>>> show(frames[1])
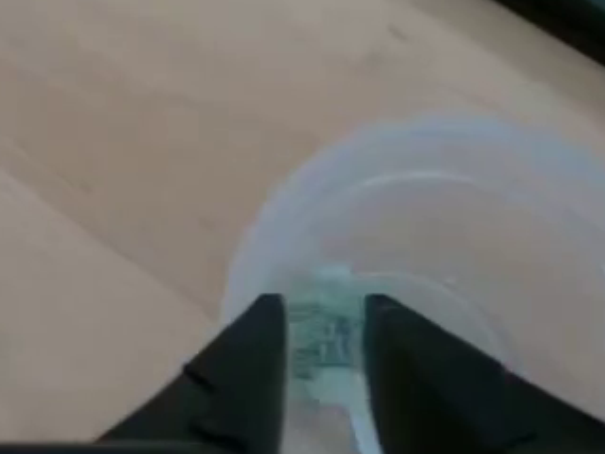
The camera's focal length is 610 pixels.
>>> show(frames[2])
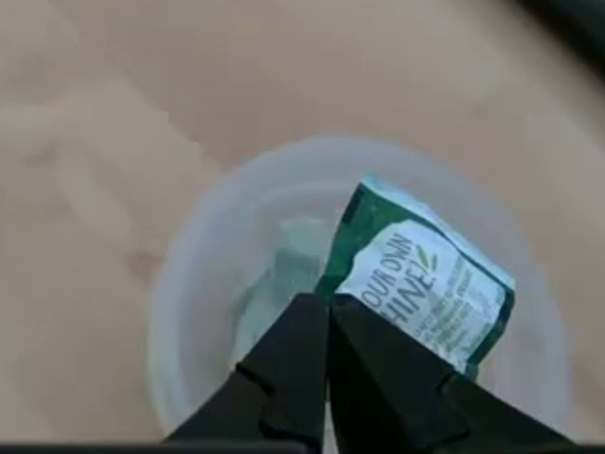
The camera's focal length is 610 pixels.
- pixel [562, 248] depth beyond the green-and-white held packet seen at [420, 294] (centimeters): 13
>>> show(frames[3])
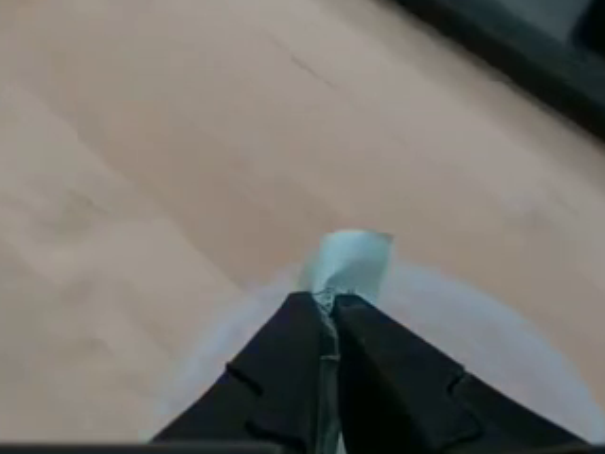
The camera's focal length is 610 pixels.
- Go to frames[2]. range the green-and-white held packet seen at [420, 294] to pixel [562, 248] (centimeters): 15
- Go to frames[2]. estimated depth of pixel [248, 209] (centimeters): 20
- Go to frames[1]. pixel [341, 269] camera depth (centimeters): 17
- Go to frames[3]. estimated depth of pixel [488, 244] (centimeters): 24
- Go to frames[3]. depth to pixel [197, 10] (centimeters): 29
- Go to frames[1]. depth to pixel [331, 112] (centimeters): 19
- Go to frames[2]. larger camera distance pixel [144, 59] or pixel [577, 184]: pixel [577, 184]
